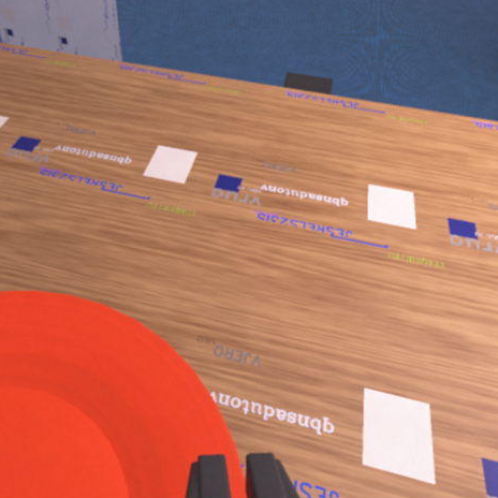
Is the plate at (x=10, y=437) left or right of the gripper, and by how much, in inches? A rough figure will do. Left: 4 inches
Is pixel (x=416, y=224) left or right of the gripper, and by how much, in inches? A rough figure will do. Right: 6 inches
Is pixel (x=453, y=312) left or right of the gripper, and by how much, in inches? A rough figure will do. Right: 6 inches
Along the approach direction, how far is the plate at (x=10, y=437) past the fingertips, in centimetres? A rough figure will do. 10 centimetres
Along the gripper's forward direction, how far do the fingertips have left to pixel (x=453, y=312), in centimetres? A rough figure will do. 16 centimetres
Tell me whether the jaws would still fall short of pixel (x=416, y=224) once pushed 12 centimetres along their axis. Yes
